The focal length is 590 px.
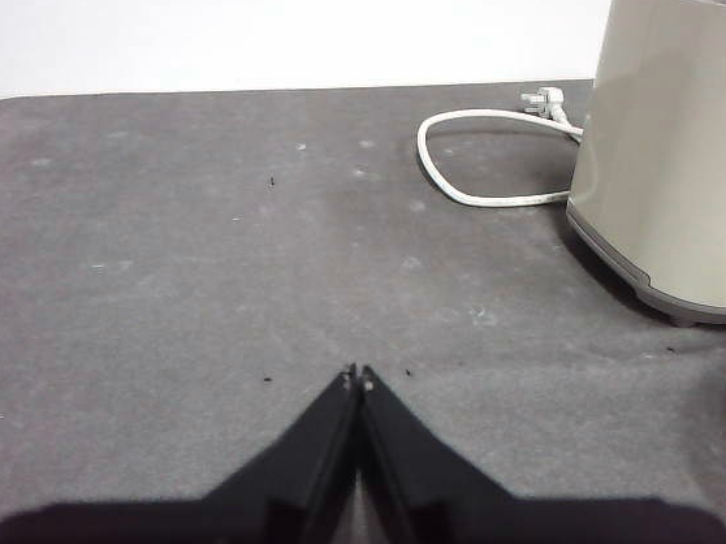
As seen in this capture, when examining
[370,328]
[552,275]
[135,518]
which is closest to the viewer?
[135,518]

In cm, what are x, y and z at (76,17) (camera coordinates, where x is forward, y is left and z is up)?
(69.1, 33.7, 29.9)

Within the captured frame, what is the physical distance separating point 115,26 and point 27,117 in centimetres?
15.0

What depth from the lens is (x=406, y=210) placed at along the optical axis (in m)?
0.479

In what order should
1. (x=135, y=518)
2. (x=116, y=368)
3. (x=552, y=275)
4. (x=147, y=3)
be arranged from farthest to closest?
1. (x=147, y=3)
2. (x=552, y=275)
3. (x=116, y=368)
4. (x=135, y=518)

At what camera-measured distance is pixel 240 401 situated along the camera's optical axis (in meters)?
0.299

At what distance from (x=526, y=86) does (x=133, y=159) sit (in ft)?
1.633

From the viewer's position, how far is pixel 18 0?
673mm

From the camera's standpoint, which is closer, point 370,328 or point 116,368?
point 116,368

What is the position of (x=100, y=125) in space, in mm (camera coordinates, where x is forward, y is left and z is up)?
(639, 284, 159)

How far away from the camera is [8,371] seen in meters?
0.315

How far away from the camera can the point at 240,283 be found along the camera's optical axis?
15.29 inches

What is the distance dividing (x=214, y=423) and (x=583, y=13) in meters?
0.723

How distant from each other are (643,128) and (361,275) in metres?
0.189

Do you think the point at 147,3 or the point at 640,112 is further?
the point at 147,3

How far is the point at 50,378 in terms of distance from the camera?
12.28 inches

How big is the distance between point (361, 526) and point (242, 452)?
0.215ft

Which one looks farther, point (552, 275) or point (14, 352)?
point (552, 275)

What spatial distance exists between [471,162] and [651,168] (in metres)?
0.254

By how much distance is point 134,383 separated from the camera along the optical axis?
310 millimetres

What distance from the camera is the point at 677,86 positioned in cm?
29.6

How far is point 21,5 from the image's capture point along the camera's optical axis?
677 millimetres

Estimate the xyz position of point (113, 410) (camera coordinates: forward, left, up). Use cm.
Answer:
(29.4, 12.4, -6.9)
